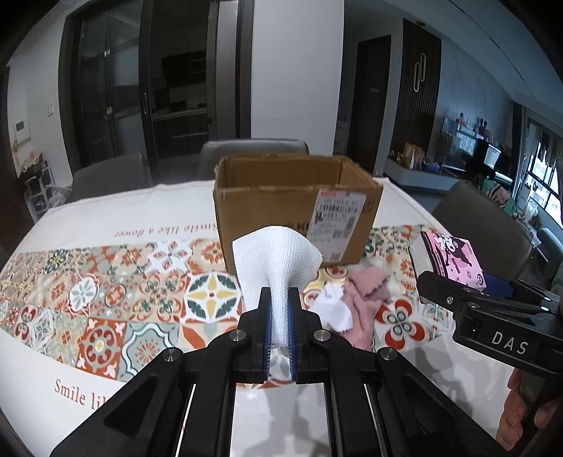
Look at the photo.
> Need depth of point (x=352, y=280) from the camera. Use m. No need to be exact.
0.31 m.
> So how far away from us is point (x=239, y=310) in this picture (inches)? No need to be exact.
11 in.
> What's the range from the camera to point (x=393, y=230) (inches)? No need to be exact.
18 in.
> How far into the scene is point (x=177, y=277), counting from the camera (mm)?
327 mm.
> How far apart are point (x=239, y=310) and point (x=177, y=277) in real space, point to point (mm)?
124 mm.
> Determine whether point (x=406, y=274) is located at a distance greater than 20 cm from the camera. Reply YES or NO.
YES.
